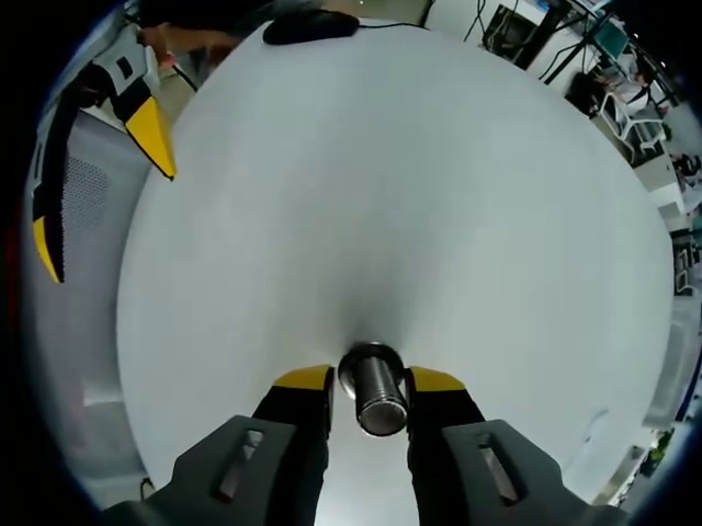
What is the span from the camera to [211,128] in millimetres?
152

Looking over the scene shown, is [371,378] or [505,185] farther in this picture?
[505,185]

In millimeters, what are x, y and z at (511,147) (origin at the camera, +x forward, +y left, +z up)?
(158, -137, 109)

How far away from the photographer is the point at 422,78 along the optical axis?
163mm

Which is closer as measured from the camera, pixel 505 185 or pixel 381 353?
pixel 381 353

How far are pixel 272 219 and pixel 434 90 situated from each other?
0.604 feet

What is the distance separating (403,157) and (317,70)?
13.1 cm

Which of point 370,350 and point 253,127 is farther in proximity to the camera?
point 253,127

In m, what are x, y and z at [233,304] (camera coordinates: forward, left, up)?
(0.137, 0.084, -0.024)

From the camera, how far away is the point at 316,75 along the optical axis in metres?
0.160

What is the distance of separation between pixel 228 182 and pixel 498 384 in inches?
9.93

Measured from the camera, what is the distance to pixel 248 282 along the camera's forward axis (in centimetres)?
13.9

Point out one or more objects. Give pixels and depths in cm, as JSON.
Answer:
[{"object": "large bolt", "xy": [375, 398], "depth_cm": 7.4}]

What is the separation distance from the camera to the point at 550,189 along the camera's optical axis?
156 mm

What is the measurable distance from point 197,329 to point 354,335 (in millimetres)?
113

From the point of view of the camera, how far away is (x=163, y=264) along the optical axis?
138 millimetres

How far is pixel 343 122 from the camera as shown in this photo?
0.504ft

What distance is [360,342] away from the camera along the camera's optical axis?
0.137m
